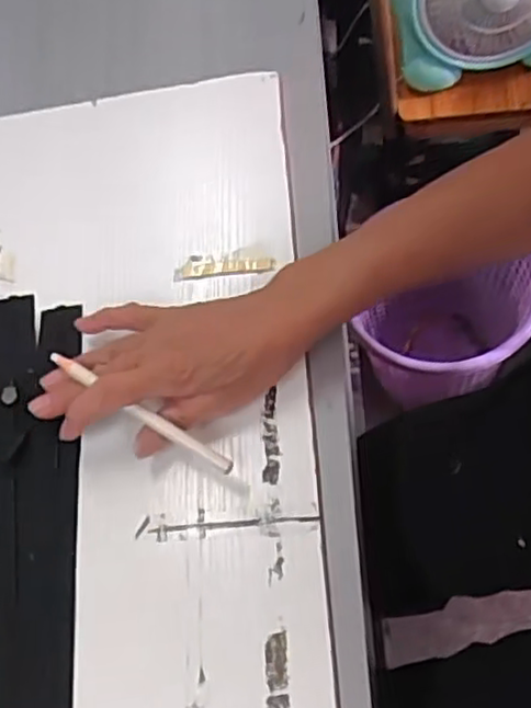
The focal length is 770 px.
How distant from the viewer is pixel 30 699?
0.437m

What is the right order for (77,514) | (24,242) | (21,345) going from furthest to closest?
(24,242)
(21,345)
(77,514)

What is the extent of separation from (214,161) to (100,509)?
1.143ft

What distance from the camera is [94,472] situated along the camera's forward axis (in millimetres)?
496

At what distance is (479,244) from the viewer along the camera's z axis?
0.481 metres

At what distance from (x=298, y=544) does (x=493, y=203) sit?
0.238m

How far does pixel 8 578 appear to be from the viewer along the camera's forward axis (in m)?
0.468

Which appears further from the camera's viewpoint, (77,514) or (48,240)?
(48,240)

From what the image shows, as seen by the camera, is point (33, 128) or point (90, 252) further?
point (90, 252)

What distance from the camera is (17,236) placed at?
72.2cm

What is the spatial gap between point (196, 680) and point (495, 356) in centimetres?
66.5

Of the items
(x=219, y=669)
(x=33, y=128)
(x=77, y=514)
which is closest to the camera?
(x=219, y=669)

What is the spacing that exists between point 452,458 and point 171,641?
0.800 ft

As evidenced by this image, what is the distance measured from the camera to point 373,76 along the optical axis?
1.382 m

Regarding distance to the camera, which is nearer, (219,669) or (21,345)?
(219,669)

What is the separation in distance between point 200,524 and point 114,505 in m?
0.058

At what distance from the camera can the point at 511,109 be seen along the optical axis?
0.969 meters

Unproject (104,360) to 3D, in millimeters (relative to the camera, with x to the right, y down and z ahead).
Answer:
(-101, 4, 484)

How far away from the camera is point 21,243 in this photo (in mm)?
729

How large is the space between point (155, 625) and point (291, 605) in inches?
3.20

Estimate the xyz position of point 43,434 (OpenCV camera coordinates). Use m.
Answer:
(-0.142, 0.052, 0.489)

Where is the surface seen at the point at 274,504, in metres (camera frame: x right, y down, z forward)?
(0.006, 0.093, 0.466)

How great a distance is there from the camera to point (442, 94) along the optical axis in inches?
38.42
